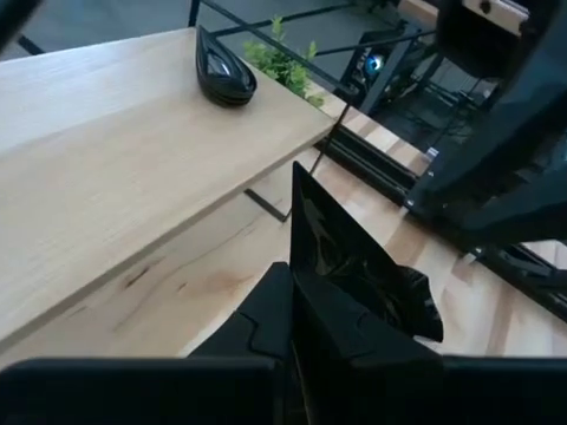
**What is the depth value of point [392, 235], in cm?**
54.3 centimetres

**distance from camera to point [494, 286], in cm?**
54.0 centimetres

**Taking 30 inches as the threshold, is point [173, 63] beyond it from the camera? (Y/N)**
N

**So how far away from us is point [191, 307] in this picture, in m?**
0.362 metres

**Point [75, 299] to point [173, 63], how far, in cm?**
25.6 centimetres

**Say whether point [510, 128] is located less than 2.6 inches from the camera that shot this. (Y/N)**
N

